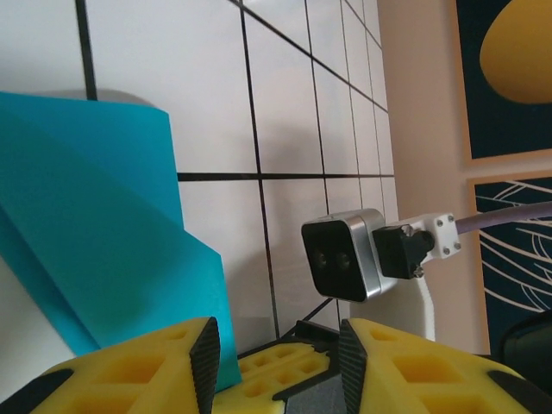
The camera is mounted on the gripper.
1. Tell me how far into the scene the paper seen at (86, 216) sits, measured from the camera. I need it in centimetres.
10.0 cm
2. Find the depth of the spot at (118, 60). I need it in centimetres.
12.5 cm
3. How far back from the lens is the spot at (302, 385)? I need it in centimetres.
12.4 cm
4. Given the spot at (150, 41) and the spot at (249, 298), return the one farther from the camera.
the spot at (249, 298)
5. does the spot at (124, 35) sit further than 7 cm away from the lens
(Y/N)
Y
6. Give me the depth of the spot at (312, 172). I need it in centimetres.
26.9 cm
